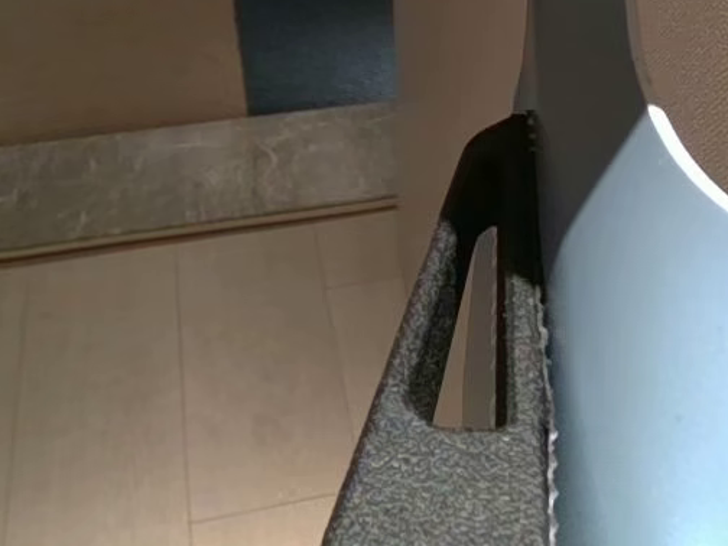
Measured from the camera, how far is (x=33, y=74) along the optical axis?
1.670 meters

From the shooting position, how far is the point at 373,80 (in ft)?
5.342

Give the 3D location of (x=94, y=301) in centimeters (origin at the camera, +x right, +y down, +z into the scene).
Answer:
(-36.7, 3.4, 133.7)

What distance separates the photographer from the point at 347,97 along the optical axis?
159.8 centimetres

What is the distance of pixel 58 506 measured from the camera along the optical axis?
1.147m

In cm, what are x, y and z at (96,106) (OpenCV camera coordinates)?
(-44.8, -28.5, 161.0)

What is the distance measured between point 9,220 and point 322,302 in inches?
19.22

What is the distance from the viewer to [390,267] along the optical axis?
4.414 ft

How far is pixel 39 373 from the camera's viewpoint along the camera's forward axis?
4.150ft

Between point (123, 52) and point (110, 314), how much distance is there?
1.971ft

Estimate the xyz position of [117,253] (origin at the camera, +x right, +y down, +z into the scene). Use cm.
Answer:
(-35.1, -3.2, 139.1)

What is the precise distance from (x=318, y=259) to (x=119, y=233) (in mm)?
293

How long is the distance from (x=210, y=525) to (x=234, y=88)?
793 millimetres

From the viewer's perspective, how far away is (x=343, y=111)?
1.557 m

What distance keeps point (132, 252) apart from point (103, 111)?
1.080ft

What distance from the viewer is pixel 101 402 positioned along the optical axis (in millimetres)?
1233

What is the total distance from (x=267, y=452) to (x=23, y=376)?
1.119 ft

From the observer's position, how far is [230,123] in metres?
1.552
